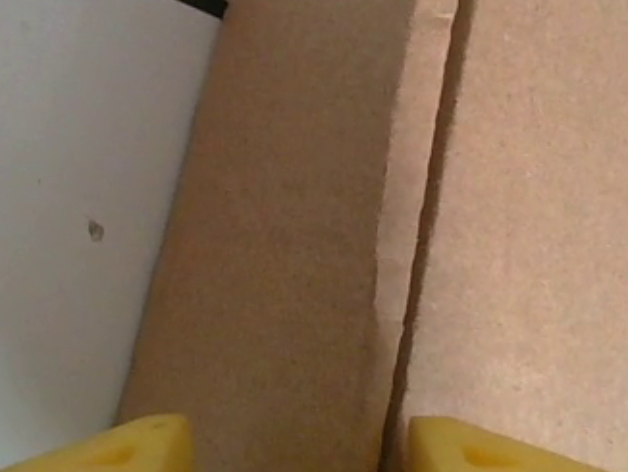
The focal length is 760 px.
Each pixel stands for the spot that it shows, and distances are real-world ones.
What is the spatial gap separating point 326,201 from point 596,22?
6.0 centimetres

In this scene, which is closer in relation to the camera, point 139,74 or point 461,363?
point 461,363

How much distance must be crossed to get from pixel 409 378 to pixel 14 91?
0.070 m

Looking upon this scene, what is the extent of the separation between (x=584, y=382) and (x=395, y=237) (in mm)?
51

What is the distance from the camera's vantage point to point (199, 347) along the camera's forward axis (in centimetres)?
11.1

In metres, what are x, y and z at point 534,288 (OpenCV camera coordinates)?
(0.032, 0.007, 0.113)

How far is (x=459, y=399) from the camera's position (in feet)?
0.333

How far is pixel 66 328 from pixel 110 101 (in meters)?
0.037

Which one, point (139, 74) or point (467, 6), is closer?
point (467, 6)

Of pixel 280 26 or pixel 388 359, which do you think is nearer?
pixel 388 359

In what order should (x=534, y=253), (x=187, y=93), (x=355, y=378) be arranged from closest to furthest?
(x=355, y=378), (x=534, y=253), (x=187, y=93)

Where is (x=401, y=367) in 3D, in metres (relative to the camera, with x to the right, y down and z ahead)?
(0.010, 0.016, 0.093)

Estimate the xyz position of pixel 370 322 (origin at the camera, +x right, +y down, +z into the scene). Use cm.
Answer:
(0.7, 1.0, 9.0)

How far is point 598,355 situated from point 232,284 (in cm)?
6.2

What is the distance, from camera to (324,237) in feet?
0.321

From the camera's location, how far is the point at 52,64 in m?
0.115

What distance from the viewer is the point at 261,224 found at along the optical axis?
0.108m

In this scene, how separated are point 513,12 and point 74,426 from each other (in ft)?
0.300

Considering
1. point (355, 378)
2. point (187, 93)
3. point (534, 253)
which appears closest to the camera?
point (355, 378)

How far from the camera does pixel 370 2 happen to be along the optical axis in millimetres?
102

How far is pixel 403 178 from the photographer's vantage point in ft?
0.309

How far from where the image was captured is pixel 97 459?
8.0cm

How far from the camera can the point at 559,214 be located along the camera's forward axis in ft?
0.386
